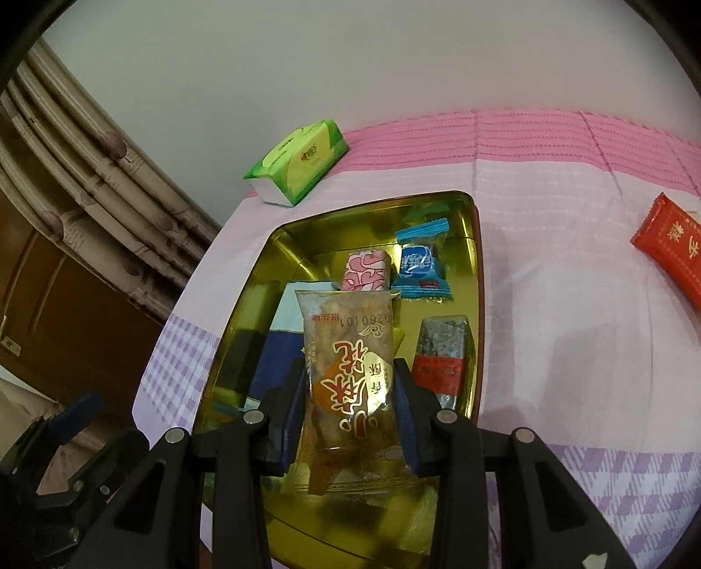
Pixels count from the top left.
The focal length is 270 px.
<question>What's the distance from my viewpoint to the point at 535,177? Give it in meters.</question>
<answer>That's 0.188 m.</answer>
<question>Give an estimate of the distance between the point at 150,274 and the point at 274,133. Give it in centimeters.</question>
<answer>Around 68.3 cm.</answer>
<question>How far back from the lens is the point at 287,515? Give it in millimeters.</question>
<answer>It's about 139 mm away.</answer>
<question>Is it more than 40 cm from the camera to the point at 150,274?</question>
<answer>Yes</answer>
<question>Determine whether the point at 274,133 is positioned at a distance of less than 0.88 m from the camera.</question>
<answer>Yes</answer>
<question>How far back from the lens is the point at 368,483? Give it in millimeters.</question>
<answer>92 mm from the camera.</answer>
